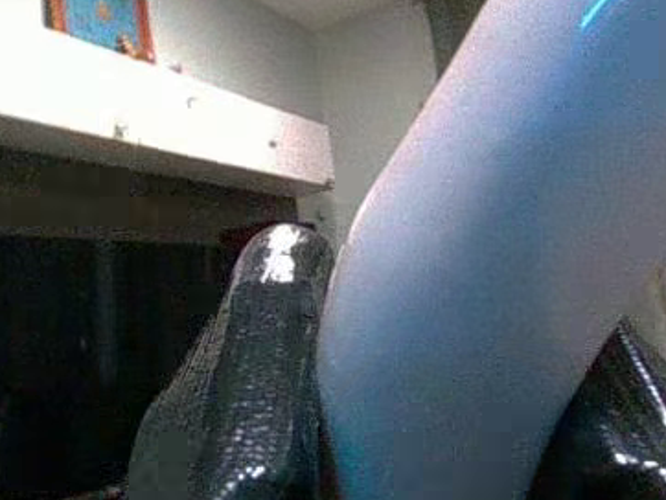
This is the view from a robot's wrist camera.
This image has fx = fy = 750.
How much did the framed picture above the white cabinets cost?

I can't tell what it cost from the photo.

Distance of the spot at pixel (556, 124) from the lens? Answer in a sentence.

Measured from the camera, the spot at pixel (556, 124) is 0.058 m away.

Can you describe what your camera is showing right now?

A large, smooth, pale bluish object fills the right side between shiny black textured gripper fingers, with white wall cabinets, a framed picture and a dark area behind.

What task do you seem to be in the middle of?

I seem to be holding or gripping a smooth, pale bluish object, though what it's for isn't clear.

Tell me the distance from the viewpoint to the spot at (558, 331). Answer in a sentence.

The camera sees the spot at (558, 331) at a depth of 0.060 m.

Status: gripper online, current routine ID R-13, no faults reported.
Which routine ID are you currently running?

The current routine ID is R-13.

